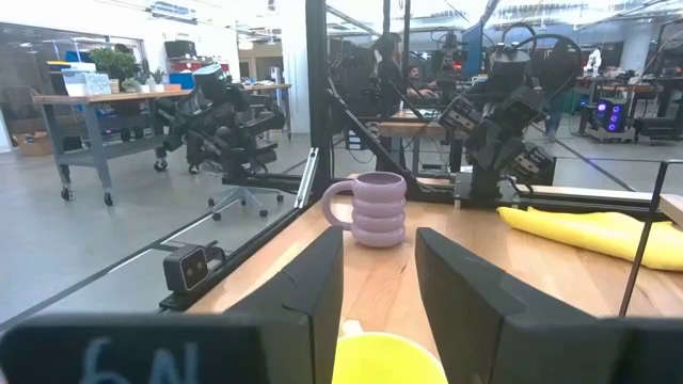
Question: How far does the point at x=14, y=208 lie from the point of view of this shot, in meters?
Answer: 2.60 m

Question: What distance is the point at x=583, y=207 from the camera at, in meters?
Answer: 0.67 m

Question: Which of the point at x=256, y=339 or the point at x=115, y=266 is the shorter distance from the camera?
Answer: the point at x=256, y=339

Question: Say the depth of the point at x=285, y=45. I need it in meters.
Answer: 4.27 m

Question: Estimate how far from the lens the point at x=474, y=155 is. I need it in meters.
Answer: 0.57 m

